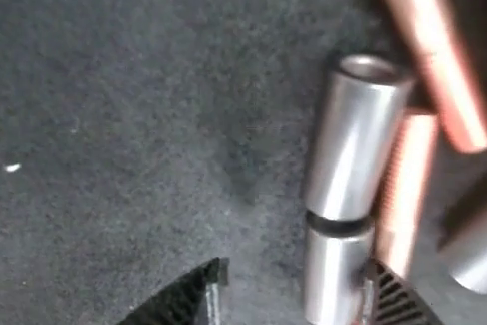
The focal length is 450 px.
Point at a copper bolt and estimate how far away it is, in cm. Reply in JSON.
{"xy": [405, 184], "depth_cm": 11.7}
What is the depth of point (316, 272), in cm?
13.2
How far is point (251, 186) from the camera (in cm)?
13.2
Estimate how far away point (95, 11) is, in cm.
10.9
